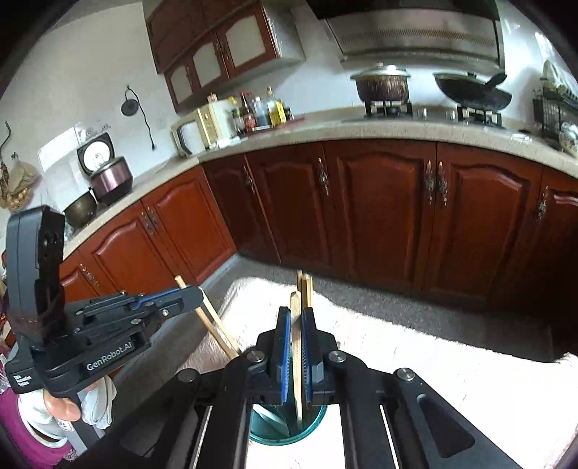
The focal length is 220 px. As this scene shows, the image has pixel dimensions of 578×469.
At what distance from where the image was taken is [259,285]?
0.45m

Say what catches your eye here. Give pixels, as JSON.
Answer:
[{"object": "wooden chopstick", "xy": [296, 354]}]

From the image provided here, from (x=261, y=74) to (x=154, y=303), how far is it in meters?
1.53

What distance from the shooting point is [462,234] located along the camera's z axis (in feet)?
1.99

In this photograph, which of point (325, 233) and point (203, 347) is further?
point (325, 233)

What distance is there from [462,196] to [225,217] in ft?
4.19

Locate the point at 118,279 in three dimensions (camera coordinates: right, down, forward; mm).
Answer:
(-891, 126, 872)

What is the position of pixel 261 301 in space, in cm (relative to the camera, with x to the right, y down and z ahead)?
(-6.1, 9.2, 42.4)

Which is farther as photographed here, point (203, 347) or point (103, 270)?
point (103, 270)

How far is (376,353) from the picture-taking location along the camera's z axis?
11.49 inches

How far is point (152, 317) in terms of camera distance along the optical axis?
116 mm

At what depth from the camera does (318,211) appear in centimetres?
93.4

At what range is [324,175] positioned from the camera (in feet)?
2.63

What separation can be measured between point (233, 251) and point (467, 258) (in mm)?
1396

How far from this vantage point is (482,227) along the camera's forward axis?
21.32 inches

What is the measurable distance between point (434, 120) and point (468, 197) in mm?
268

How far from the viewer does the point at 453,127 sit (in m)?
0.42
